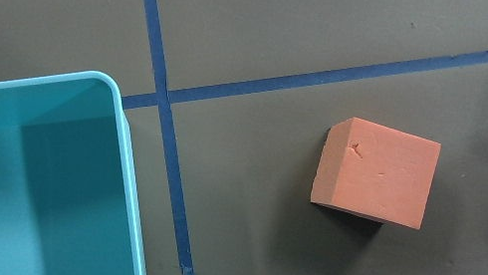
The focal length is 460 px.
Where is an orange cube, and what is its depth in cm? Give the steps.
Location: (374, 173)
Edge pixels: (322, 156), (429, 187)
Span in pixels = √((429 - 322)² + (187 - 156)²) = 111 px
Real span ≈ 7.8 cm
Distance from the camera = focal length × real span / span in pixels = 460 × 7.8 / 111 = 32.3 cm
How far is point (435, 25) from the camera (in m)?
0.38
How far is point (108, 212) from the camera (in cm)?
35.4
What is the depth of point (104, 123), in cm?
35.5
